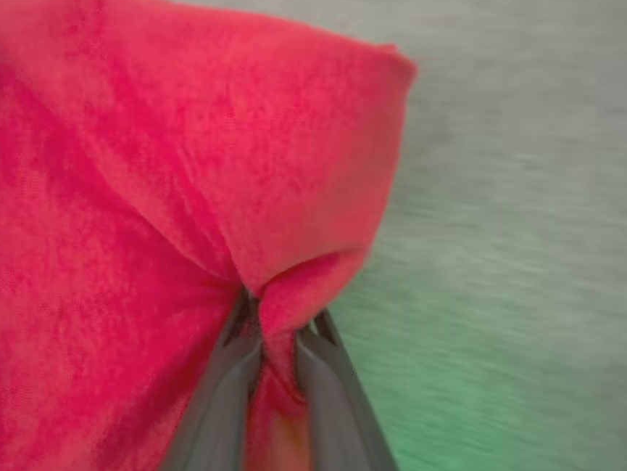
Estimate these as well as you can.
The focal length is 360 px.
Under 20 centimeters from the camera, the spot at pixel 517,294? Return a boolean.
True
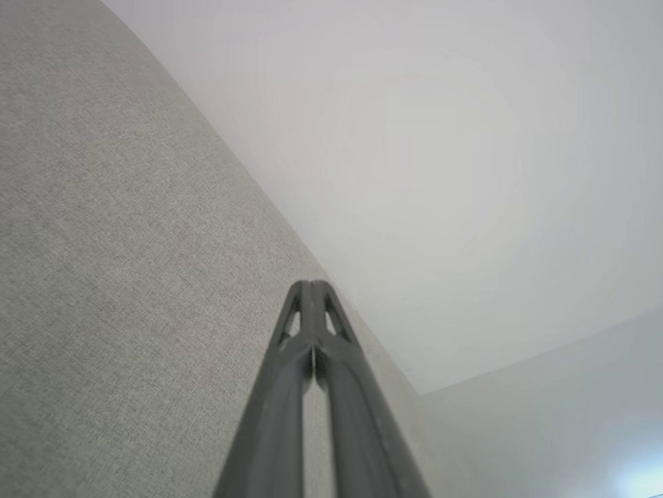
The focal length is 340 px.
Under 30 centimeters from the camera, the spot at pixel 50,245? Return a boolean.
True
